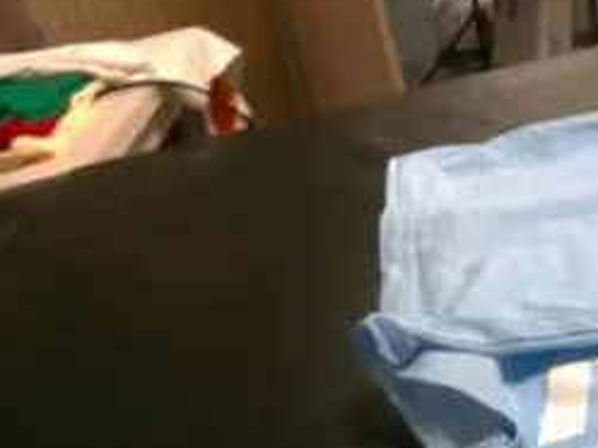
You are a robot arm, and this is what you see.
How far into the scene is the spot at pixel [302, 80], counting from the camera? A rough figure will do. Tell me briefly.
Its depth is about 2.01 meters.
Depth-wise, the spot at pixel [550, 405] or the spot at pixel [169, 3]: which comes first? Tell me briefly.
That would be the spot at pixel [550, 405].
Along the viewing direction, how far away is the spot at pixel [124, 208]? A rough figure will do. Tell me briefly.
Roughly 0.56 meters from the viewpoint.
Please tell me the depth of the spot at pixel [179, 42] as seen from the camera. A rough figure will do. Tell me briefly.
It's about 1.13 meters away.
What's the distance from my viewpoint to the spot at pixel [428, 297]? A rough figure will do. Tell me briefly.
About 0.32 meters from the camera.
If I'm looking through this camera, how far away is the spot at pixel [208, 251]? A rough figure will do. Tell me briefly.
Looks like 0.46 meters.
